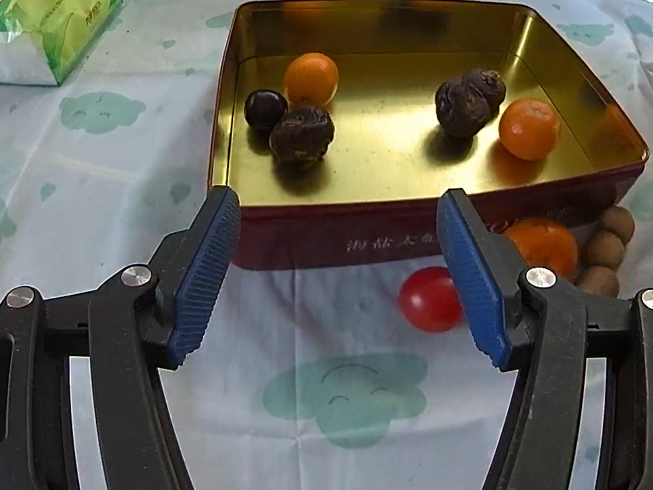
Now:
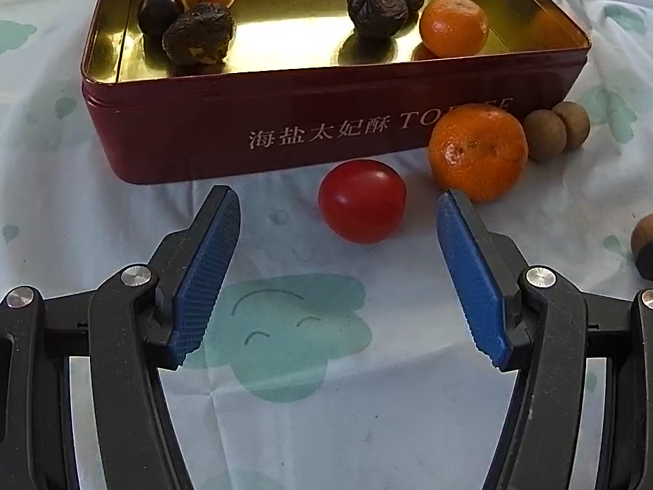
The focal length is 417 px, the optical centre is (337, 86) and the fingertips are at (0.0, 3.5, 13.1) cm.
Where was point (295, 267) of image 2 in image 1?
[374, 347]
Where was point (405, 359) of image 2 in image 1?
[450, 423]
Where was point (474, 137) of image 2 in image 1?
[531, 252]
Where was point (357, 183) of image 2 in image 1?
[431, 285]
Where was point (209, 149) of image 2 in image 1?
[311, 243]
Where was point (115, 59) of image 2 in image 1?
[225, 152]
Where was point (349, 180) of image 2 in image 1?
[426, 282]
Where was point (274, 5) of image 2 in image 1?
[368, 95]
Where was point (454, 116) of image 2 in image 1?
[518, 230]
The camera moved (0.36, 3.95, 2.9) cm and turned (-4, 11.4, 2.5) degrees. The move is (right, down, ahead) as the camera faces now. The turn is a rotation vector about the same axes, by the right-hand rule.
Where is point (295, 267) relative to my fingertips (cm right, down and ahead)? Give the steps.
Same point in image 1: (374, 347)
Lens distortion: too large to triangulate
Depth by eye ~ 13.5 cm
Right of the camera ~ -1.4 cm
Down from the camera ~ 6.3 cm
From the fingertips = (right, down, depth) - fingertips = (-1.4, 6.3, 13.5) - (0.0, 3.5, 13.1) = (-1.4, 2.8, 0.4) cm
If I closed now, would that point be between the fingertips? no
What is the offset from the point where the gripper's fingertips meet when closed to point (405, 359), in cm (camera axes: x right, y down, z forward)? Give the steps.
Same point in image 1: (450, 423)
Lens distortion: too large to triangulate
Depth by eye ~ 11.3 cm
Right of the camera ~ 2.2 cm
Down from the camera ~ 8.9 cm
From the fingertips = (right, down, depth) - fingertips = (2.2, 8.9, 11.3) - (0.0, 3.5, 13.1) = (2.2, 5.4, -1.8) cm
If I closed now, would that point be between the fingertips? no
